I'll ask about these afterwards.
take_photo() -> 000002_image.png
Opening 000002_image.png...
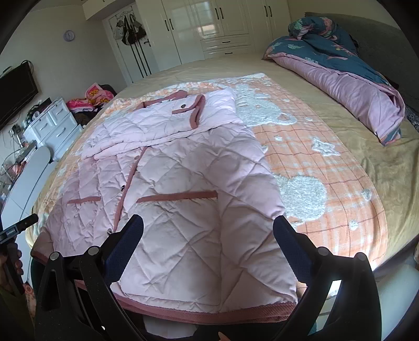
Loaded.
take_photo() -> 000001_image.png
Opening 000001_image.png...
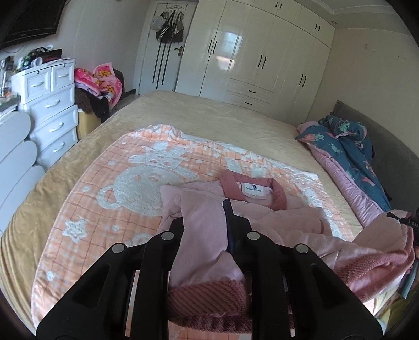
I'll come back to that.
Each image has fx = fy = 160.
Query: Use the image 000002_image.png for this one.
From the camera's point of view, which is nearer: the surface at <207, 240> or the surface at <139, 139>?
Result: surface at <207, 240>
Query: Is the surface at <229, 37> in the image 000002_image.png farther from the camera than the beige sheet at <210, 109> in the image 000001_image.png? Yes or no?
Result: yes
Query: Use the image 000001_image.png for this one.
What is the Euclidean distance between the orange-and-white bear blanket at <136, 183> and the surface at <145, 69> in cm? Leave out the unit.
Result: 308.6
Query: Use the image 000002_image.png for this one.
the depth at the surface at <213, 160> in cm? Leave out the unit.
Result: 28.6
